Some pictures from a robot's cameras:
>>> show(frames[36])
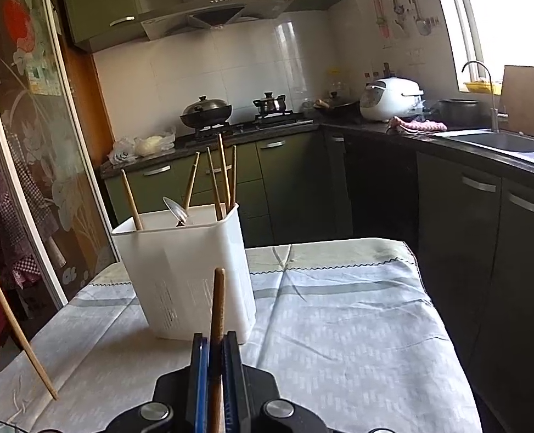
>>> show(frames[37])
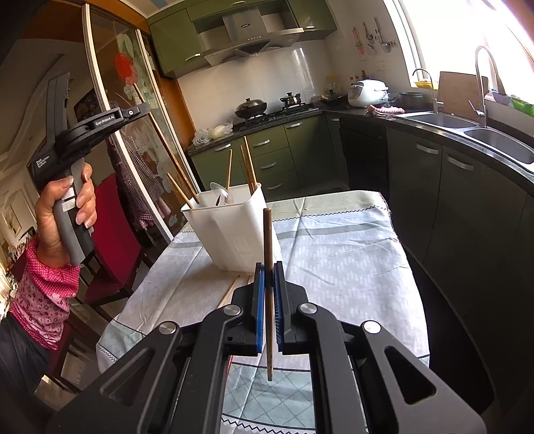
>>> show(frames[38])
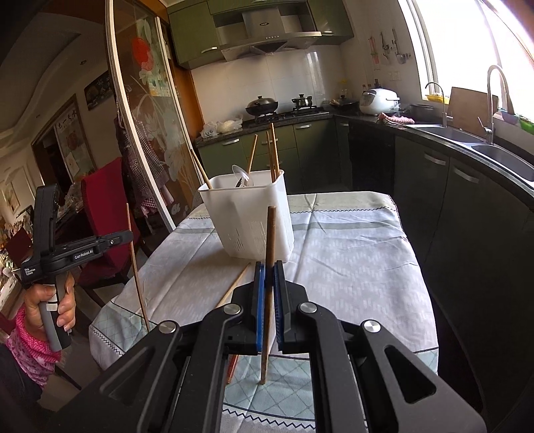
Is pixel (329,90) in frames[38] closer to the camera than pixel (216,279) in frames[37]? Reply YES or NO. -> NO.
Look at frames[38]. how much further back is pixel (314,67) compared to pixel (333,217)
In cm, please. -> 131.8cm.
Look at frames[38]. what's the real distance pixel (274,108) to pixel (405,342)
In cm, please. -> 198.0cm.
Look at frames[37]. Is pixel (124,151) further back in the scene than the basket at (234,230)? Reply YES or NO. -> YES.
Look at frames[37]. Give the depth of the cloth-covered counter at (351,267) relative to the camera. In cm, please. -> 32.4cm.
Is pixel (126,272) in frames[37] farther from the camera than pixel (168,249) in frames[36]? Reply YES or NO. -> YES.
